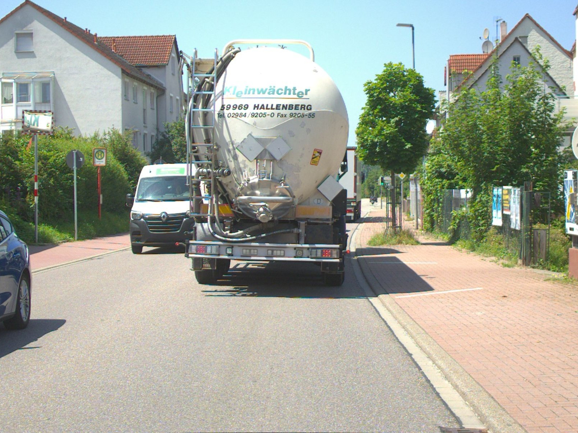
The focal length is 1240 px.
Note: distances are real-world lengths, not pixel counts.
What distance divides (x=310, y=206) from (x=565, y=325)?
221 inches

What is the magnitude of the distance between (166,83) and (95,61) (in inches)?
297

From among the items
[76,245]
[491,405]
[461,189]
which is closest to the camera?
[491,405]

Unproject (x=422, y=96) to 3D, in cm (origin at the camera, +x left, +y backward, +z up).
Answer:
(-374, -3462, 332)

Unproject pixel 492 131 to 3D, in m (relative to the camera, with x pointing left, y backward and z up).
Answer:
(-5.16, -31.40, 2.14)

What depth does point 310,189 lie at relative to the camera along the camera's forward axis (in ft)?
60.0

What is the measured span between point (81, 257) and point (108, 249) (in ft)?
12.6

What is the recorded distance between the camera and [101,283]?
21.7 m

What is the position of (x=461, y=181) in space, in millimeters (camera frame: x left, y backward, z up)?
(-5540, -39792, 1118)

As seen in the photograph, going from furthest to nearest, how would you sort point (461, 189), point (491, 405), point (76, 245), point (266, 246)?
point (461, 189), point (76, 245), point (266, 246), point (491, 405)

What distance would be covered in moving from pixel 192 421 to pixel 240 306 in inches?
342

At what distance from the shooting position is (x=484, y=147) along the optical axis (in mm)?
30000

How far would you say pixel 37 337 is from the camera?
13.3m

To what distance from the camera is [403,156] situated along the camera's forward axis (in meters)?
35.0

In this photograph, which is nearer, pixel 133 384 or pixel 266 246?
pixel 133 384

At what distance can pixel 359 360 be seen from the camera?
38.5 ft

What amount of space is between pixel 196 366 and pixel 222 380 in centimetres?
80

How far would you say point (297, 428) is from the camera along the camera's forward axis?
8218 millimetres

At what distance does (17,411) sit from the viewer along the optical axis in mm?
8715

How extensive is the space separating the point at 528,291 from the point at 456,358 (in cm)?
759

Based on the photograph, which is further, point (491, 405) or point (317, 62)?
point (317, 62)

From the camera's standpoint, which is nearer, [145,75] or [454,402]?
[454,402]

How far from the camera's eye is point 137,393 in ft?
31.3
